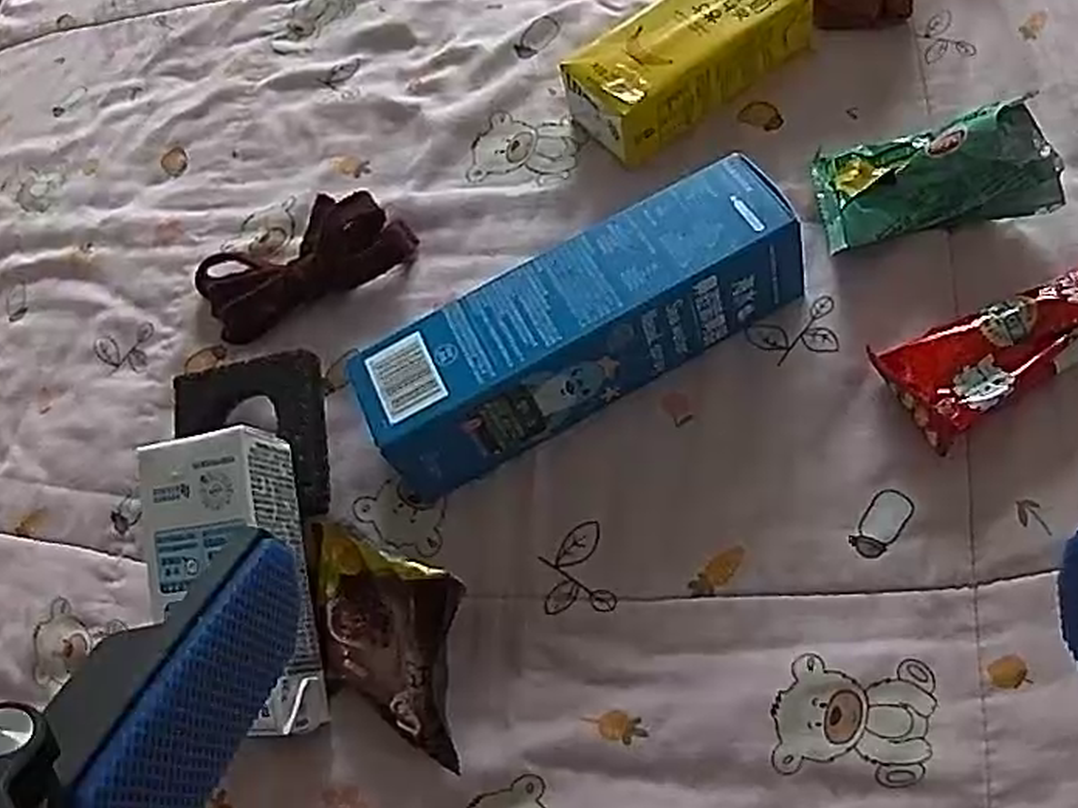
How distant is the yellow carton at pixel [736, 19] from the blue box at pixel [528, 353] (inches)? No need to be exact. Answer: Approximately 8 inches
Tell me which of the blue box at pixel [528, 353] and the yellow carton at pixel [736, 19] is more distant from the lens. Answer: The yellow carton
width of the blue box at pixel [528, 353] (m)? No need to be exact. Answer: Approximately 0.06 meters
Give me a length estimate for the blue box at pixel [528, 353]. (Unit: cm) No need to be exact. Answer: Approximately 17 centimeters
